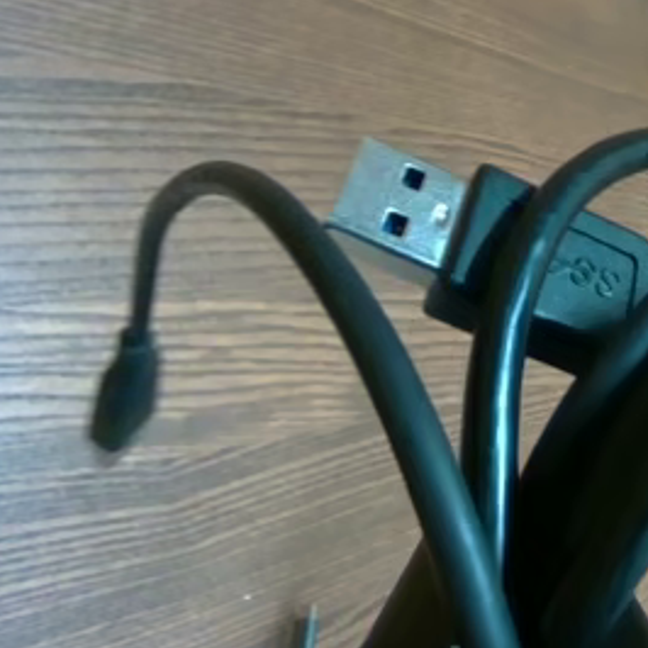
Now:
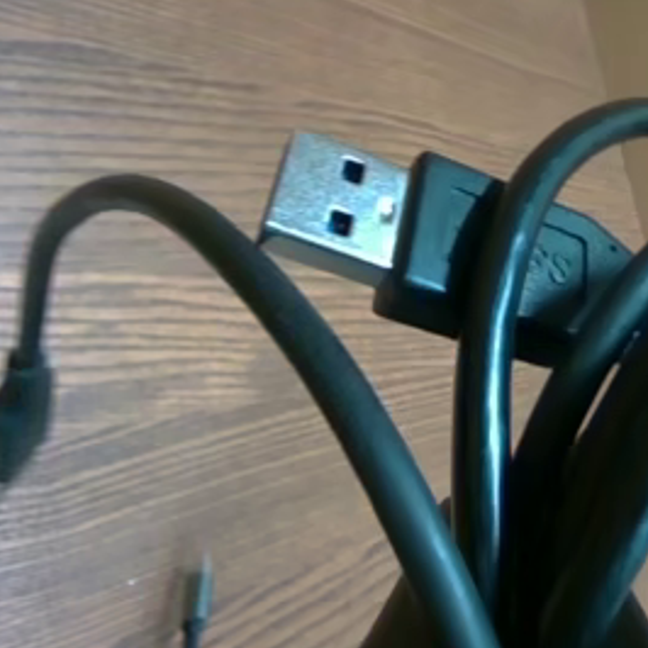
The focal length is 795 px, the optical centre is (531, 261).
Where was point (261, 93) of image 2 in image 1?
[355, 123]
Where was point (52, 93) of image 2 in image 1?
[168, 131]
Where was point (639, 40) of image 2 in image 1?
out of view
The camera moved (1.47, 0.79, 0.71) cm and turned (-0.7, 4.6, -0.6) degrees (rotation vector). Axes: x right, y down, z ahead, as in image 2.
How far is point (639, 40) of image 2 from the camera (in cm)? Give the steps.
Same point in image 1: out of view, so can't triangulate
Depth ~ 89.6 cm
